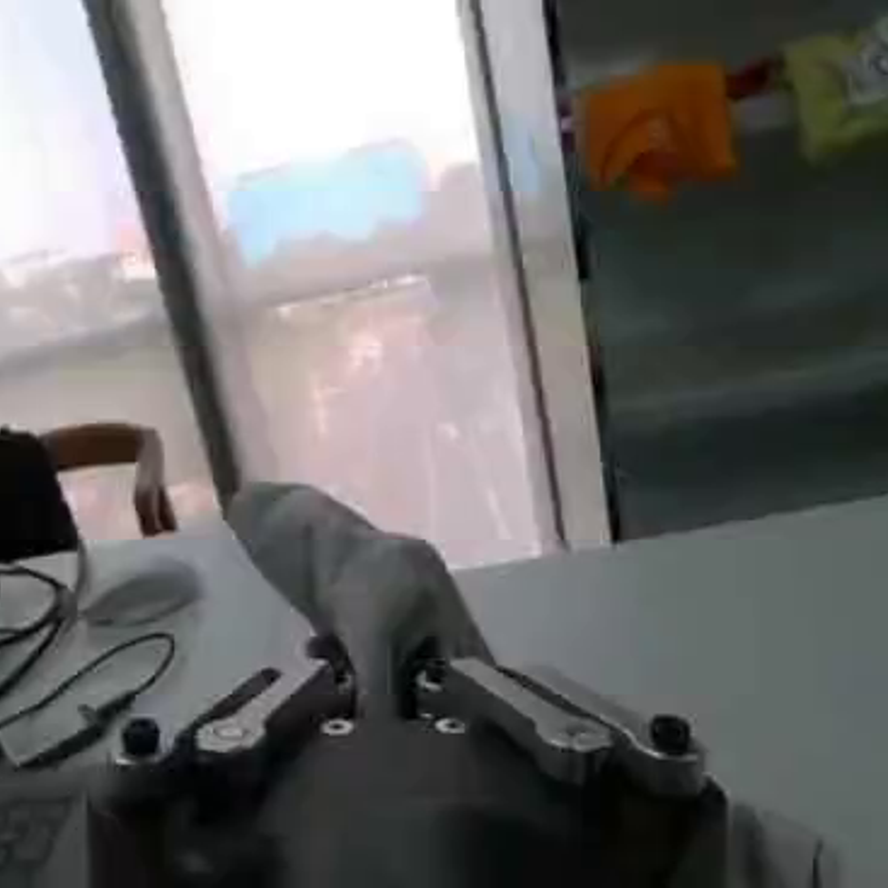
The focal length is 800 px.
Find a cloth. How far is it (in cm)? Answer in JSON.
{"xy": [654, 119], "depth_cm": 99.9}
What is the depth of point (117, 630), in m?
0.662
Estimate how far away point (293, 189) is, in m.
1.655
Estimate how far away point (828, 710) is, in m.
0.398
